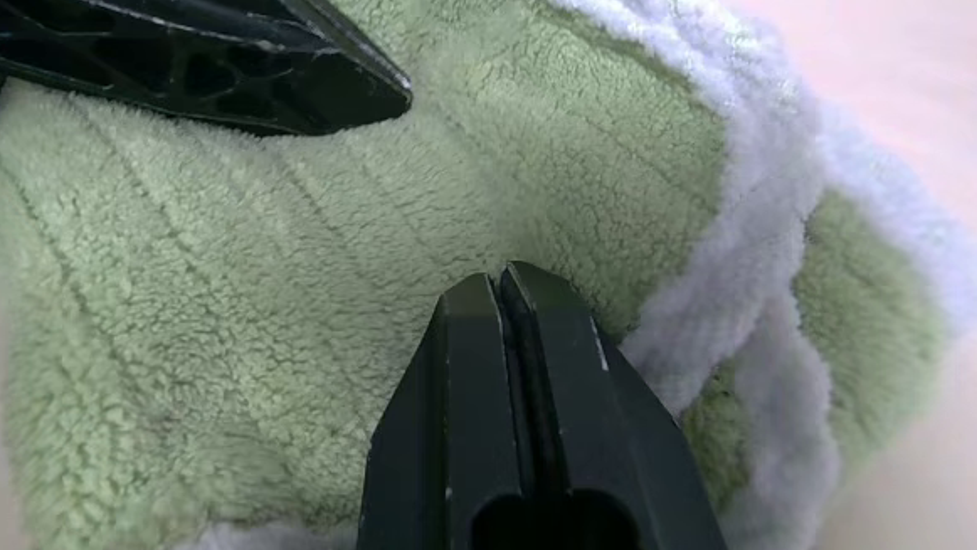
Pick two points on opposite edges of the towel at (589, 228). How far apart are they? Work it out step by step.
Actual size ≈ 12.3 cm
Opposite edges: (2, 283), (926, 197)
Size in the image = √((926 − 2)² + (283 − 197)²) = 928 px
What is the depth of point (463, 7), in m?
0.12
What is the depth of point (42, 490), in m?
0.07
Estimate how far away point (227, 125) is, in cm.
11.5
